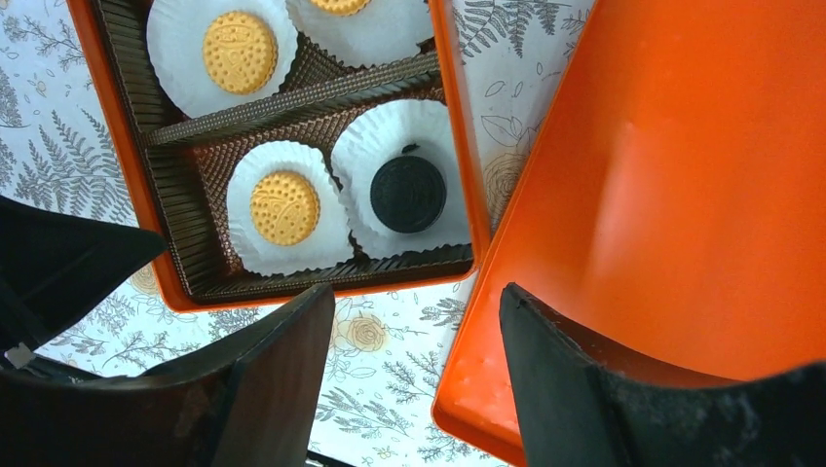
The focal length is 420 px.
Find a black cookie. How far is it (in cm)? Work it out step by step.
Location: (408, 194)
Edge pixels: (381, 167), (435, 221)
Apparent size = √((435 - 381)² + (221 - 167)²) = 76 px
Physical size ≈ 4.6 cm
Distance from the camera = focal length × physical size / apparent size = 420 × 4.6 / 76 = 25.4 cm
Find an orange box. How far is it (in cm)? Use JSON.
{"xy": [176, 156], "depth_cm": 27.8}
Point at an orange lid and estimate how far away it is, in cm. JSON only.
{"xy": [660, 235], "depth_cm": 23.5}
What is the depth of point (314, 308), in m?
0.123
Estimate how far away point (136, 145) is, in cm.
26.1
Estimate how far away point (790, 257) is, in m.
0.221
